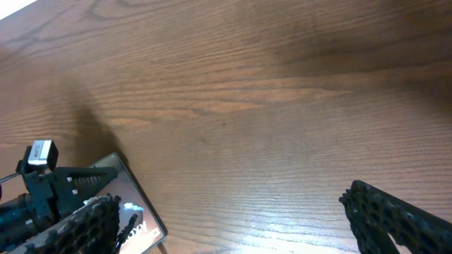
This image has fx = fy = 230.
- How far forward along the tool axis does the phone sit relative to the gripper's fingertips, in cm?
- 16.4 centimetres.
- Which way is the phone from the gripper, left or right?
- Left.
